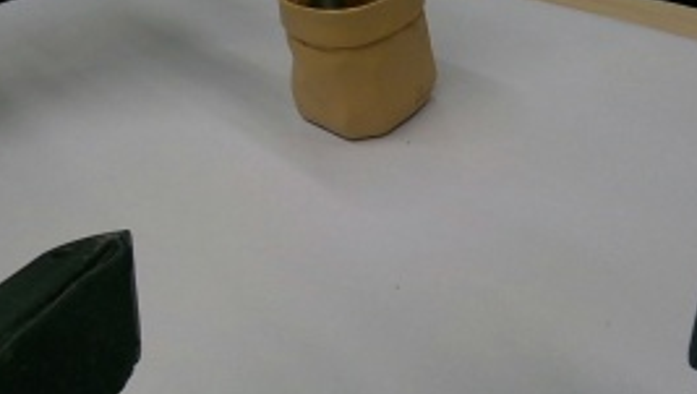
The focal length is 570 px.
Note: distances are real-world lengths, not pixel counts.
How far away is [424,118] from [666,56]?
0.16 m

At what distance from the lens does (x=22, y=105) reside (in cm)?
39.4

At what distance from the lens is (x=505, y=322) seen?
0.22m

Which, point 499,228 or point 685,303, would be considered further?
point 499,228

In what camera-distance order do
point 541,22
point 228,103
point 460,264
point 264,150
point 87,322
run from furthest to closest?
point 541,22
point 228,103
point 264,150
point 460,264
point 87,322

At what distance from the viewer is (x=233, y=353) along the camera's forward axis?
22.4 cm

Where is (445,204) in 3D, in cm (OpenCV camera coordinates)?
(4.7, 0.4, 27.3)

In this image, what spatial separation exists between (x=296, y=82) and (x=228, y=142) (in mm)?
53

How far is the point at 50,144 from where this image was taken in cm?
35.3

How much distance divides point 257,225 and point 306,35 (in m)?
0.10

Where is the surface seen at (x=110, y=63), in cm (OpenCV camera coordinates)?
(-17.7, -9.9, 42.6)

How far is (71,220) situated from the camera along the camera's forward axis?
0.30 metres

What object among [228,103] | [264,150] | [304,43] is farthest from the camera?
[228,103]

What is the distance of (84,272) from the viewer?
76 mm

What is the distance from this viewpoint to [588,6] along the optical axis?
44.4cm

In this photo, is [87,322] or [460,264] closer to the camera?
[87,322]

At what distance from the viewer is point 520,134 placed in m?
0.31

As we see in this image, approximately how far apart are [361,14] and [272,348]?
161 millimetres

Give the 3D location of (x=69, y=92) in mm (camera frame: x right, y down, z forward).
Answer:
(-196, -73, 401)

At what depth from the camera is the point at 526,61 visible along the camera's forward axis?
36.3 centimetres

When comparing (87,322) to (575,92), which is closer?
(87,322)

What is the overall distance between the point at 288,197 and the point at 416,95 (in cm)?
9.5

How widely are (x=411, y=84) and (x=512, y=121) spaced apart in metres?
0.06
